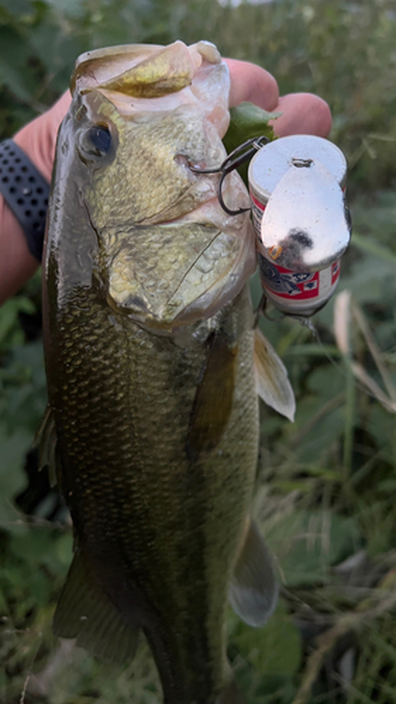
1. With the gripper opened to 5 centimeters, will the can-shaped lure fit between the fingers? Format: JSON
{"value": true}
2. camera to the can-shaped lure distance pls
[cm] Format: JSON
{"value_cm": 20.9}
